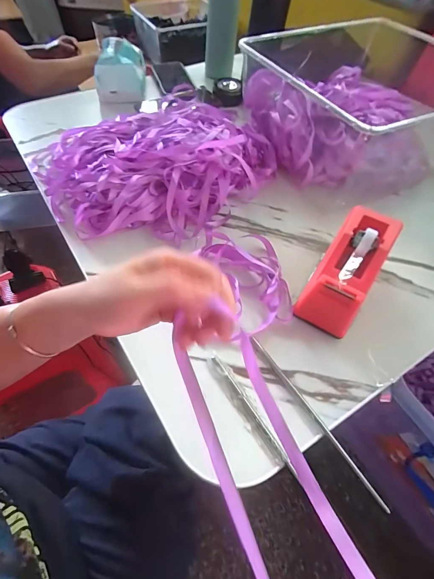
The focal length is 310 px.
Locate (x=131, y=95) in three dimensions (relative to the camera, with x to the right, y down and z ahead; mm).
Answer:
(-189, -410, 639)

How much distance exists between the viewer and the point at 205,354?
1.108ft

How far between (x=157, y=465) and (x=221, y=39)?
2.883 ft

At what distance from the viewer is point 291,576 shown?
812 millimetres

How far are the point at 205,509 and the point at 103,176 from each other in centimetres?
85.4

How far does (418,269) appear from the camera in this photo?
0.449 metres

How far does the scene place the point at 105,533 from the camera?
32.2 centimetres

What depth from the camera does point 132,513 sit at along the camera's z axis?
1.069ft

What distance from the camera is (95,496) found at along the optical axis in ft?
1.106

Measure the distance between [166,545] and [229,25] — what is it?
0.947m

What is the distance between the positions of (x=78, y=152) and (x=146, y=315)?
0.364 m

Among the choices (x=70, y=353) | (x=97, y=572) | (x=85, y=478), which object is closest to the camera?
(x=97, y=572)

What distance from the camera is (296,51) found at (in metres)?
0.719

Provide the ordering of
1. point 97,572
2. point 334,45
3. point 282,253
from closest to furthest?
point 97,572, point 282,253, point 334,45

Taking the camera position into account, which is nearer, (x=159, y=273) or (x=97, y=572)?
(x=159, y=273)

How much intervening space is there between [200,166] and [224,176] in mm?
36

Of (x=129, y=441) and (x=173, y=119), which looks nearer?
(x=129, y=441)

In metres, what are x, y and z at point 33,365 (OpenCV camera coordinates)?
(-0.173, 0.070, 0.269)

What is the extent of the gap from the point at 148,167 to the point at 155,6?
128.2 cm

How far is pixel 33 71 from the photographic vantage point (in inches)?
33.21

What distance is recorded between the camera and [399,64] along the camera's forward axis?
0.731 m

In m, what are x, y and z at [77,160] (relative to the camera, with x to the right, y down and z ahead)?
(-0.215, -0.195, 0.445)

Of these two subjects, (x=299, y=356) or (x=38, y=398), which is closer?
(x=299, y=356)
